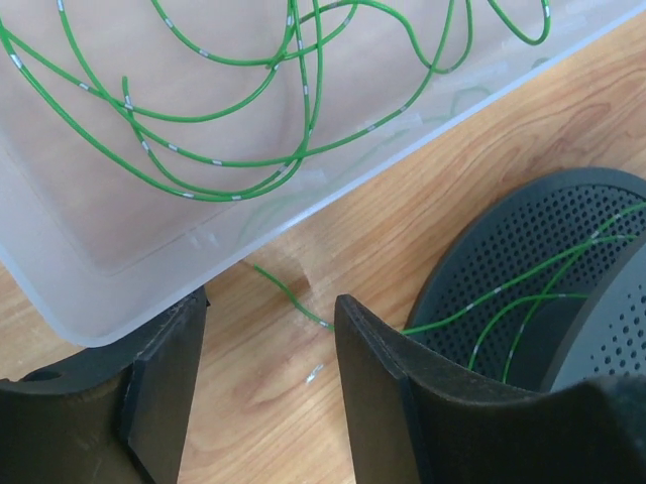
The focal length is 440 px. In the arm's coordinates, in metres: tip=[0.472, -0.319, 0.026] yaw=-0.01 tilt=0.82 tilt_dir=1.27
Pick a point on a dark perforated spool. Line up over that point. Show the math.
Dark perforated spool: at (555, 211)
Going straight down, the gripper lands at: (260, 294)
Gap right in the image ≈ 0.135 m
Gap up in the image ≈ 0.032 m
Image right, in the arm's axes = (cos(yaw), sin(yaw)) = (cos(-0.01), sin(-0.01)) = (1.000, -0.010)
Image up, in the arm's axes = (-sin(yaw), cos(yaw)) = (0.010, 1.000)
Move = gap right * image right + gap up * image up = 0.135 * (1.000, -0.010) + 0.032 * (0.010, 1.000) = (0.135, 0.031) m
New position = tip + move = (0.472, -0.319) + (0.135, 0.031) = (0.607, -0.288) m
Distance to move = sqrt(0.135^2 + 0.031^2) = 0.139 m
Already lined up (within 0.02 m)? 0.139 >= 0.02, so no
